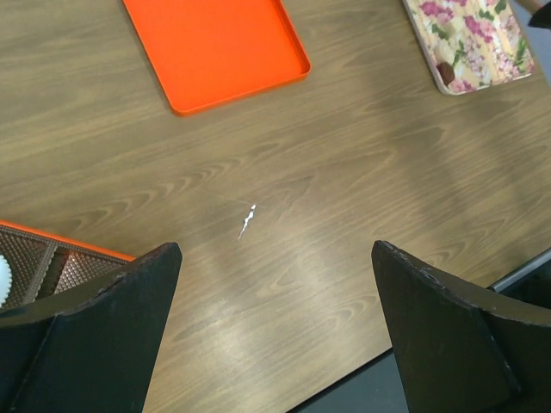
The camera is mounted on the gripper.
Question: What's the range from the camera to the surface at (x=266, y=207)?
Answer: About 429 millimeters

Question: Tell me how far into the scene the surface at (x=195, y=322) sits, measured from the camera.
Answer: About 384 millimeters

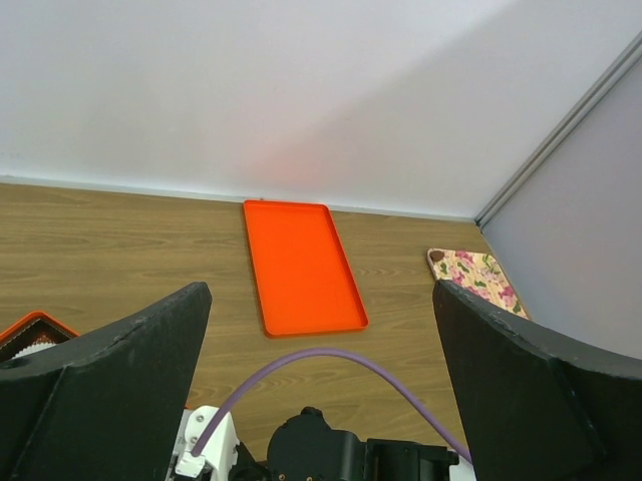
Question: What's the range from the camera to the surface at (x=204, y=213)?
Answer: About 787 millimeters

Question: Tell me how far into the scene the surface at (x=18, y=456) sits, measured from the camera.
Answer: About 61 millimeters

